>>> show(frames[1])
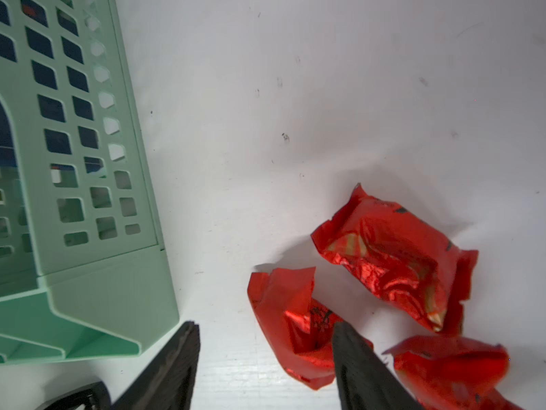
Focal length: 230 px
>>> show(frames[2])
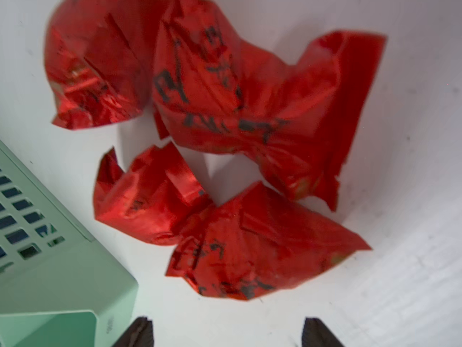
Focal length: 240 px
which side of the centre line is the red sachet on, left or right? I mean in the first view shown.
right
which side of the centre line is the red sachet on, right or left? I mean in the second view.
left
